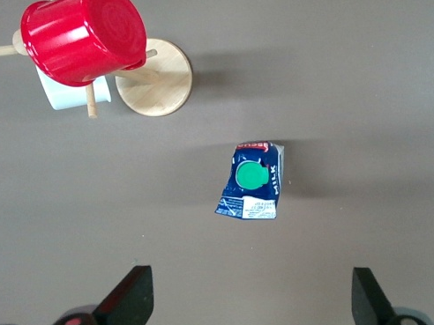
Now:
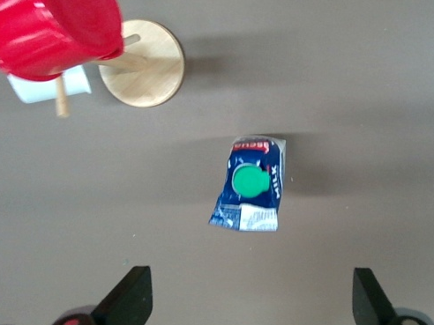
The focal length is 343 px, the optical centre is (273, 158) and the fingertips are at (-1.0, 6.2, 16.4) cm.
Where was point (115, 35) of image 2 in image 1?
[140, 48]
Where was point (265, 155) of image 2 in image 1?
[265, 154]
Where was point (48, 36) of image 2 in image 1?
[90, 48]
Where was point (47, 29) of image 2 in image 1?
[90, 42]
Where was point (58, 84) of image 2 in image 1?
[88, 91]
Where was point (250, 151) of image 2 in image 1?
[251, 149]
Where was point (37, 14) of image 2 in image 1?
[83, 30]
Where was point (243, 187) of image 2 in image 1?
[245, 180]
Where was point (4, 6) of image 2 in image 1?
[57, 25]
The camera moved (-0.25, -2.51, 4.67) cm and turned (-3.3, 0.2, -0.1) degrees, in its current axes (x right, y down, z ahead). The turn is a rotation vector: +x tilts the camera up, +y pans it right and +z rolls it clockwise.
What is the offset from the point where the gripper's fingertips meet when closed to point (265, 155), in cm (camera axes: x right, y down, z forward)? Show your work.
In image 1: (265, 154)
Lens distortion: small
Without the rotation = (265, 154) rotated by (3.3, -0.2, 0.1) degrees = (264, 134)
Shift in y = 134 - 155 = -21 px
Pixels from centre = 134 - 158 = -24 px
Depth = (focal length * move down - pixels from centre * move ahead) / shift = (343 * (-2.51) - (-24) * 4.67) / (-21) = (-860.93 - (-112.08)) / (-21) = -748.85 / (-21) = 35.7 cm
Right of the camera = (x - centre x) * depth / focal length = (265 - 273) * 35.7 / 343 = -0.8 cm
Down from the camera = (y - centre y) * depth / focal length = (155 - 158) * 35.7 / 343 = -0.3 cm
Offset = (right, down, depth) - fingertips = (-0.8, -0.3, 35.7) - (-1.0, 6.2, 16.4) = (0.2, -6.5, 19.3) cm
Between the fingers? no
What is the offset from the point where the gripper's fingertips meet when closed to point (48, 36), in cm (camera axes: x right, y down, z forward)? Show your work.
In image 1: (90, 48)
Lens distortion: small
Without the rotation = (90, 48) rotated by (3.3, -0.2, 0.1) degrees = (85, 25)
Shift in x = 85 - 48 = 37 px
Pixels from centre = 85 - 273 = -188 px
Depth = (focal length * move right - pixels from centre * move ahead) / shift = (343 * (-0.25) - (-188) * 4.67) / 37 = (-85.75 - (-877.96)) / 37 = 792.21 / 37 = 21.4 cm
Right of the camera ~ -14.2 cm
Down from the camera ~ -7.7 cm
Offset = (right, down, depth) - fingertips = (-14.2, -7.7, 21.4) - (-1.0, 6.2, 16.4) = (-13.2, -13.9, 5.0) cm
Between the fingers? no
